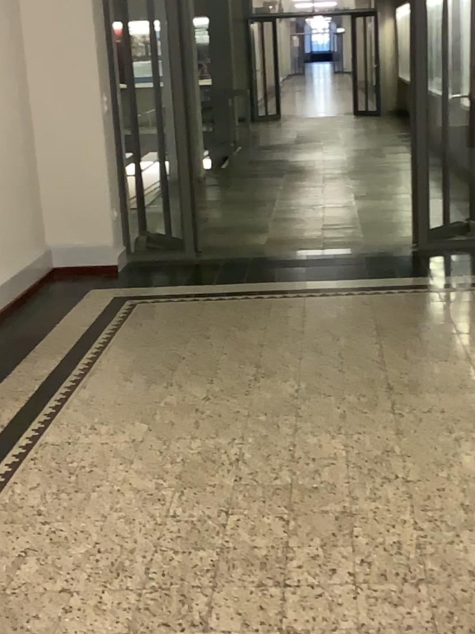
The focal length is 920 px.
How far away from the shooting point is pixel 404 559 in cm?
272

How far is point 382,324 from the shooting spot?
16.0ft

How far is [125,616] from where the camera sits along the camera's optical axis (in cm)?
256

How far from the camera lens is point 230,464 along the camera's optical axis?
3.41 metres

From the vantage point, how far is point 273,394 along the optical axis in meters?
4.04

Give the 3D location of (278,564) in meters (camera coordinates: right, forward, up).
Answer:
(0.12, 2.75, -0.72)

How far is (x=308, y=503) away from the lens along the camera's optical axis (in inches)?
122

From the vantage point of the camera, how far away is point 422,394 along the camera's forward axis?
12.9 ft

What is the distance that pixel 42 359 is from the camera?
4640mm

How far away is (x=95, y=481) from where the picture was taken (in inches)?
131
